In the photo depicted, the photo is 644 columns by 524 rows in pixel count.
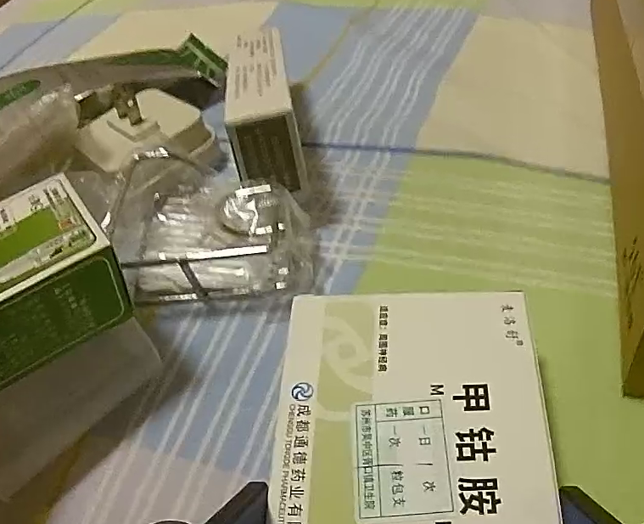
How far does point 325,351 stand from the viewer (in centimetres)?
15.7

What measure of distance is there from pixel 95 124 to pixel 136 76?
40 mm

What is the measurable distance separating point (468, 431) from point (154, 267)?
144mm

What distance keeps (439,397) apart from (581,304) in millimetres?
102

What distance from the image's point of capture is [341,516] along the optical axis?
0.124 meters

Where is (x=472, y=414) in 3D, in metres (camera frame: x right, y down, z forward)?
(0.034, 0.034, 0.138)

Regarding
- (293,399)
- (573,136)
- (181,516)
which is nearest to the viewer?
(293,399)

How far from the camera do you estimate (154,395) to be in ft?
0.697

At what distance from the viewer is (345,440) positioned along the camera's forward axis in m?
0.138

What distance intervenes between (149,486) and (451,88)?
0.830 ft

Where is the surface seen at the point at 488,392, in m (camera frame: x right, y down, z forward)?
(0.038, 0.030, 0.142)

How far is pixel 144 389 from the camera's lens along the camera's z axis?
0.215 m

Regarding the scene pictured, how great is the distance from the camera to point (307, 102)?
1.113 feet

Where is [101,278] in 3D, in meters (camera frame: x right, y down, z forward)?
(-0.063, 0.003, 0.173)

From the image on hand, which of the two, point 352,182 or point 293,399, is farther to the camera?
point 352,182

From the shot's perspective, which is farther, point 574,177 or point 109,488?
point 574,177

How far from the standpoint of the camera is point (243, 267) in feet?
0.767

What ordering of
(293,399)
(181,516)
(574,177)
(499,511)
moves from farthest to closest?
(574,177)
(181,516)
(293,399)
(499,511)

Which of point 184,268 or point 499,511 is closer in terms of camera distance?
point 499,511

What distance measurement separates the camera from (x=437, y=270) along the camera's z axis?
0.238 m

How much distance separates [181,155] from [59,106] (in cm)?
6.3

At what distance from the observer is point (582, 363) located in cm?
19.9

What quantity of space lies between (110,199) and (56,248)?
0.338 ft
